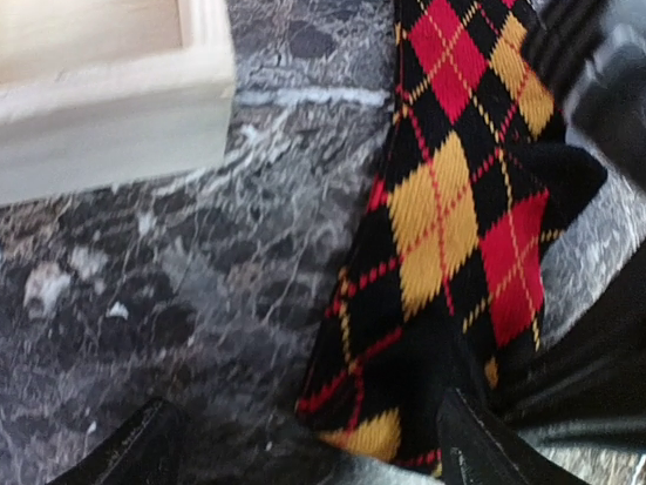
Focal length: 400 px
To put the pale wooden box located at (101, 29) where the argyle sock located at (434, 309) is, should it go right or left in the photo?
right
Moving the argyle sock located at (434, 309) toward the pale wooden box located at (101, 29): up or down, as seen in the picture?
up
